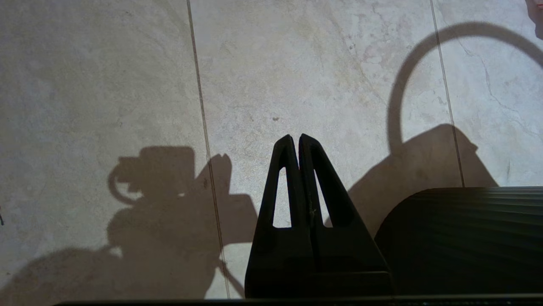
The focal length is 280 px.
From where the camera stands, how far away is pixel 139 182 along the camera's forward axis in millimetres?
265

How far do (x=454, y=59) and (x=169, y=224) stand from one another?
38.8cm

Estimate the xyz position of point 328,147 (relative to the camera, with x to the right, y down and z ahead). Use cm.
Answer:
(6.3, -1.1, 30.5)

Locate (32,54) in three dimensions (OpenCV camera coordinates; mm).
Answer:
(-223, -95, 254)

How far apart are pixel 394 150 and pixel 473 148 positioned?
0.367ft

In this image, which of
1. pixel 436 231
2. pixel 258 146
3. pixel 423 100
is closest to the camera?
pixel 436 231

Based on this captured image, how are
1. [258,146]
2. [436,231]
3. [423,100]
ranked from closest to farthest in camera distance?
[436,231]
[258,146]
[423,100]

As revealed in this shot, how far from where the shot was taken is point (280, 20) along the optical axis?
0.30 m

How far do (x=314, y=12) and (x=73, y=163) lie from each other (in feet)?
0.97

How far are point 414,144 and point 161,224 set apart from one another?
293 millimetres

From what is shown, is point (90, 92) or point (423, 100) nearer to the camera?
point (90, 92)

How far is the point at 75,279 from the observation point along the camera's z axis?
0.25m

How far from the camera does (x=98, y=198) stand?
0.843ft

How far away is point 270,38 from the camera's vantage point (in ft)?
0.99

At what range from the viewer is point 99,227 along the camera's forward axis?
0.838ft

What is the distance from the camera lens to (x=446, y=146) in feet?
1.10

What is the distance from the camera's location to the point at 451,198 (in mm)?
264

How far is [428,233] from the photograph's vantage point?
24.2 cm

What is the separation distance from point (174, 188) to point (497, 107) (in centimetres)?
40.8

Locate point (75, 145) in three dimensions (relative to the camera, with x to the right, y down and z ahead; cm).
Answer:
(-18.4, -1.1, 25.6)

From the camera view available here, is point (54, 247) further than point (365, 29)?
No

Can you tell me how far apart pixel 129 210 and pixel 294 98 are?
0.20 m
